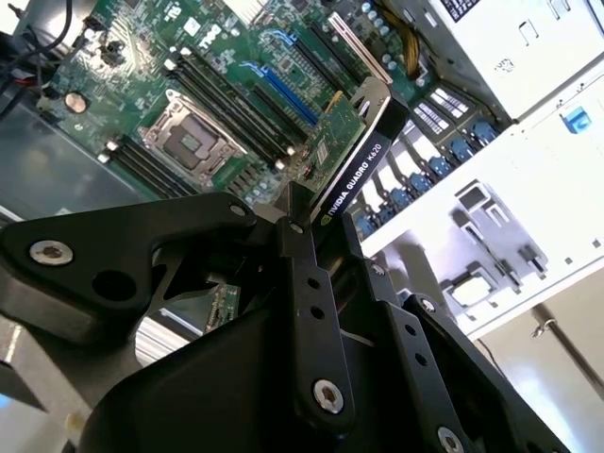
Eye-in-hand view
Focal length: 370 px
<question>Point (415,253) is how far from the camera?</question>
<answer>19.6 inches</answer>
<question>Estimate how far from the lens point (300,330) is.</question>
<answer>2.9 inches</answer>
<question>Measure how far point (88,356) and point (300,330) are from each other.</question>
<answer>1.5 inches</answer>
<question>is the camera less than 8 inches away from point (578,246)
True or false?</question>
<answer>false</answer>
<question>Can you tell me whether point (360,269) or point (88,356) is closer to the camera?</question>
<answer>point (88,356)</answer>
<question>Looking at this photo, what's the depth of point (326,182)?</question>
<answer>5.4 inches</answer>
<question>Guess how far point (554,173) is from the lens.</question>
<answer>18.1 inches</answer>
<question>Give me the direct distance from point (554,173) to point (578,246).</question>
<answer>5.2 inches</answer>
